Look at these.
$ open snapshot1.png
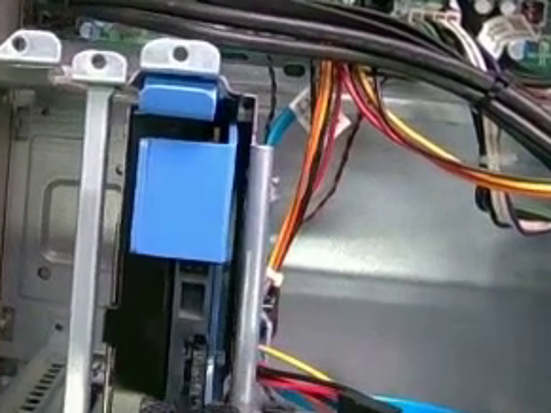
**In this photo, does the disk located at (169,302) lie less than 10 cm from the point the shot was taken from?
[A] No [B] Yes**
[A]

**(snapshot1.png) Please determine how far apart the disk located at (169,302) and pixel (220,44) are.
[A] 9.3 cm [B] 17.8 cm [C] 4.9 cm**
[A]

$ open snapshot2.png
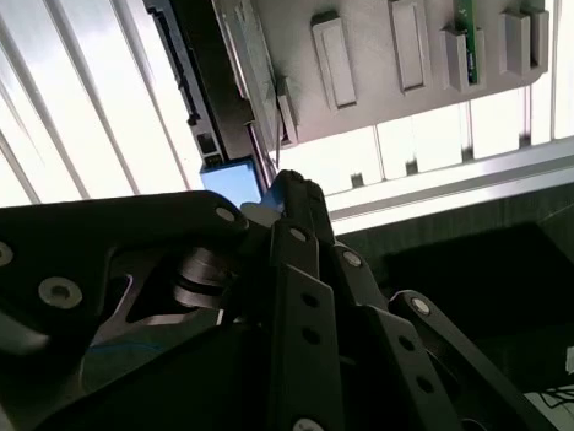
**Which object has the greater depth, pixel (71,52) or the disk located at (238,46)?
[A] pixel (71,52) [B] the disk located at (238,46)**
[A]

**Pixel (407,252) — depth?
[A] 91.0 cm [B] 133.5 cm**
[B]

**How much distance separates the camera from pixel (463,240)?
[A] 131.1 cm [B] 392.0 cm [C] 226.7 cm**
[A]

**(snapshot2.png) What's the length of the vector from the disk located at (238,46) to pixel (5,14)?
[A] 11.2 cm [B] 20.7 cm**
[B]

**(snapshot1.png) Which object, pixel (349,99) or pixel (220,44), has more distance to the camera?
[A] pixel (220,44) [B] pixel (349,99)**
[B]

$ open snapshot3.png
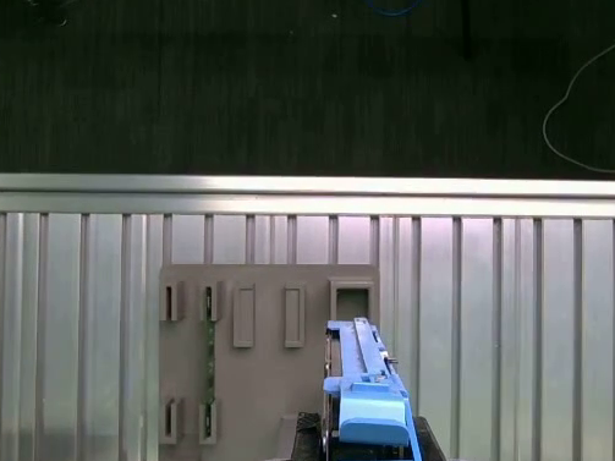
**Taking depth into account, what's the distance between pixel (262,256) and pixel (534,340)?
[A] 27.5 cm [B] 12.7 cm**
[A]

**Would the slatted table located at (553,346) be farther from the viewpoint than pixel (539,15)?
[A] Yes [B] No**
[B]

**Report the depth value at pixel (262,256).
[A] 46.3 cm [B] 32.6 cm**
[A]

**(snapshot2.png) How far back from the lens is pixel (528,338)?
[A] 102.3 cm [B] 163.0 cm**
[A]

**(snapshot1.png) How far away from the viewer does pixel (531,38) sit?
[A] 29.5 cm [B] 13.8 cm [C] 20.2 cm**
[A]

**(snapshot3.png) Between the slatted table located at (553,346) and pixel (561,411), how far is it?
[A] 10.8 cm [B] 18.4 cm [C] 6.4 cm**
[C]

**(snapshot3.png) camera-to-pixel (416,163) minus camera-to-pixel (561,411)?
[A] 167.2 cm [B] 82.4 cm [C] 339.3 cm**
[B]

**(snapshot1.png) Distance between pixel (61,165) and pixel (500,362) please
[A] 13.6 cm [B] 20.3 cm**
[B]

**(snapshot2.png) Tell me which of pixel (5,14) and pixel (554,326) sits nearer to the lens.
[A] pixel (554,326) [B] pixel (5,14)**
[B]

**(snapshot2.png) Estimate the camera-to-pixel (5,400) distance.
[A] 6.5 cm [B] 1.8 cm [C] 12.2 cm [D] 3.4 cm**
[A]

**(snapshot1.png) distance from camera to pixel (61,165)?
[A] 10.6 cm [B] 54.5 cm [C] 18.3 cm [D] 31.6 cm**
[D]

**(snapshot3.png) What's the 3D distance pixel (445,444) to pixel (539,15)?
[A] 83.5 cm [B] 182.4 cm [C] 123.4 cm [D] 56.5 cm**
[C]

